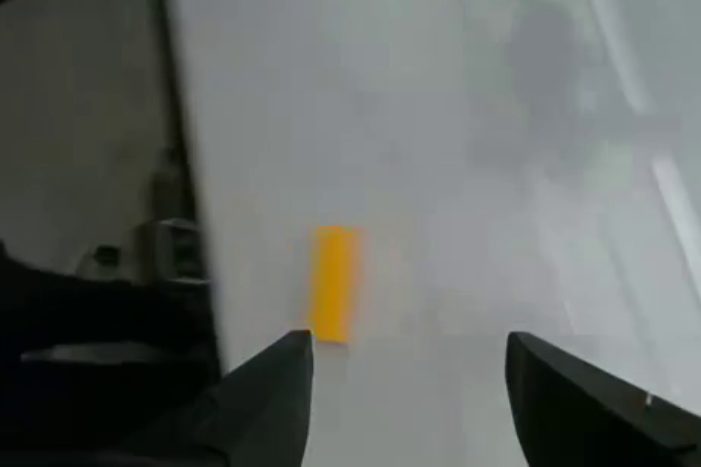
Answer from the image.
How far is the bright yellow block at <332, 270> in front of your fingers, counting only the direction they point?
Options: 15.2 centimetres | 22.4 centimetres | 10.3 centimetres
22.4 centimetres
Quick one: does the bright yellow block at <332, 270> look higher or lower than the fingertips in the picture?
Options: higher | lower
higher
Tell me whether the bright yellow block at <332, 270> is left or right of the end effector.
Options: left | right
left
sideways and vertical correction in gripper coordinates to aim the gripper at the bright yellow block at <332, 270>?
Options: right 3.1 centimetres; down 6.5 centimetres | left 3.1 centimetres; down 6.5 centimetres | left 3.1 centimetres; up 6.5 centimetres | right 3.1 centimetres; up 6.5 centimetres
left 3.1 centimetres; down 6.5 centimetres
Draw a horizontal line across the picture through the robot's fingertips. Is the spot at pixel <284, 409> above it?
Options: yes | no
no
